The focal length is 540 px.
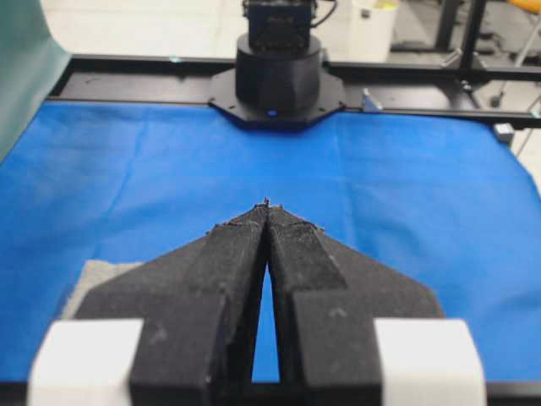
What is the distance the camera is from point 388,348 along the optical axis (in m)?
0.074

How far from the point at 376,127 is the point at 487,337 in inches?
15.34

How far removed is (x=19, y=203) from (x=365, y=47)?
246.8cm

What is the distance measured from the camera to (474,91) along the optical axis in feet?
2.890

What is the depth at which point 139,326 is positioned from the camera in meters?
0.077

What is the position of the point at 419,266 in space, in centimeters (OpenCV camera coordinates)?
(15.4, 6.6, 52.4)

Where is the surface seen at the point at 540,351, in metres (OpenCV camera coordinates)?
(0.228, 0.124, 0.437)

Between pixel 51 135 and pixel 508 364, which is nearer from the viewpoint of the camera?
pixel 508 364

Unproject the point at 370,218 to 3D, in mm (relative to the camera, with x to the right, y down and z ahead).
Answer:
(119, 21, 588)

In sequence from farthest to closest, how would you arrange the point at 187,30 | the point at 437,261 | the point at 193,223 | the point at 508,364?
the point at 187,30, the point at 193,223, the point at 437,261, the point at 508,364

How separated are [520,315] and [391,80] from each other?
1.812 feet

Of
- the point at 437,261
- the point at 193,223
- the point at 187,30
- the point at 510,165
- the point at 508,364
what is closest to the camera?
the point at 508,364

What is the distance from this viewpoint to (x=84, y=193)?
629 mm

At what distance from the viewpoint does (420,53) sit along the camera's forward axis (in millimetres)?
3066

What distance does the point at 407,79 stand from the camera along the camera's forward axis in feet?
3.060

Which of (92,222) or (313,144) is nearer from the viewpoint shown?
(92,222)

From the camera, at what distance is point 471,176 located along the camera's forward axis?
0.662 m

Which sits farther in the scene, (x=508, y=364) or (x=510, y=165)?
(x=510, y=165)

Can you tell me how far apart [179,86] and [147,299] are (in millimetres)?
840

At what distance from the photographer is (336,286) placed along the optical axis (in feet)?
0.311

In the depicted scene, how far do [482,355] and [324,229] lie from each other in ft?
0.660

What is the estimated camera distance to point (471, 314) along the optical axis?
0.472 meters
